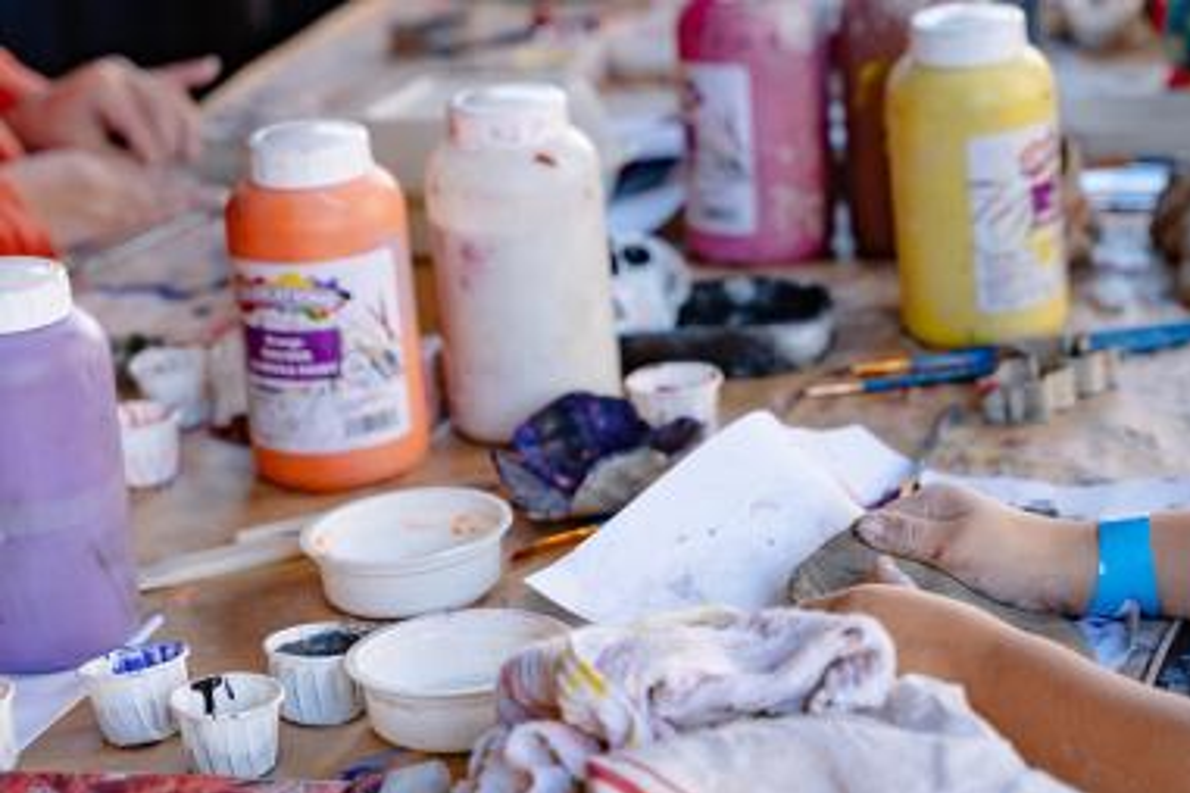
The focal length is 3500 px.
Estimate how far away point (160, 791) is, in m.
1.482
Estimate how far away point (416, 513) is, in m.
1.736
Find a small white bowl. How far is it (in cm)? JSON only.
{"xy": [441, 675], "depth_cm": 157.3}
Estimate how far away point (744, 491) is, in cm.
171.0
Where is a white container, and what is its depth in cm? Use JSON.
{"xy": [520, 257], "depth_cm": 182.6}
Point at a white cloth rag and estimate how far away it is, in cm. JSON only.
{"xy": [644, 707], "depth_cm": 143.3}
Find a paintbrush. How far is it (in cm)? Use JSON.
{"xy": [897, 382], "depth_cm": 192.0}
